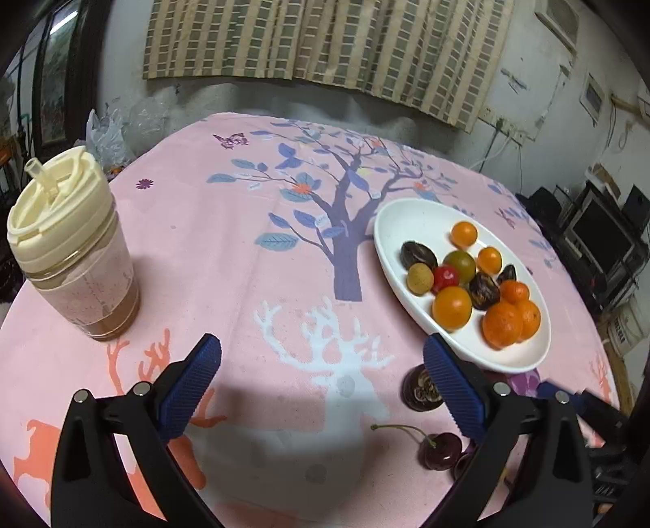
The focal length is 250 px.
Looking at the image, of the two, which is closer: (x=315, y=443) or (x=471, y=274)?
(x=315, y=443)

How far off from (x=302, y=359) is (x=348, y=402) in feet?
0.15

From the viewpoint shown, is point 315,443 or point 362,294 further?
point 362,294

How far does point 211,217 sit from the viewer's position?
0.24 meters

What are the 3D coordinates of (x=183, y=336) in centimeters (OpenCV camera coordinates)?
(-9.8, 4.9, 15.4)

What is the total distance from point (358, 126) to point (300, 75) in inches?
13.85

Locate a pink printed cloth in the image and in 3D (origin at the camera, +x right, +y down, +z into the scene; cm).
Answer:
(244, 252), at (-7.1, -1.4, 22.3)

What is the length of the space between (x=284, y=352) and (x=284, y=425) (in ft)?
0.17

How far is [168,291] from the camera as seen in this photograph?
0.17 metres

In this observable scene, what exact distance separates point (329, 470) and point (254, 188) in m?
0.30

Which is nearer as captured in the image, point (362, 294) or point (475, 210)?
point (362, 294)

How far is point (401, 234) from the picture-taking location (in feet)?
0.94

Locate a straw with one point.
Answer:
[44, 177]

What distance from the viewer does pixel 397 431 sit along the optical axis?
14.2 cm

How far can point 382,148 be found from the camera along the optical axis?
0.51 metres

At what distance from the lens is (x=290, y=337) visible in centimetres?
17.9

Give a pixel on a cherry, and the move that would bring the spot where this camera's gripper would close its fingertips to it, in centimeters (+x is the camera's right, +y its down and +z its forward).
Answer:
(441,449), offset (8.0, 8.6, -1.2)

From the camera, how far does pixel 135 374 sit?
0.13 m

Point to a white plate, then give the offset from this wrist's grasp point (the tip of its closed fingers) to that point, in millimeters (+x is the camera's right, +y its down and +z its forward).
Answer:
(410, 211), offset (117, -107, 176)

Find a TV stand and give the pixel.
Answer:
[597,240]

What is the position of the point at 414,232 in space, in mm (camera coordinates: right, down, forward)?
(118, -43, 299)

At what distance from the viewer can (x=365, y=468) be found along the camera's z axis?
12.0cm
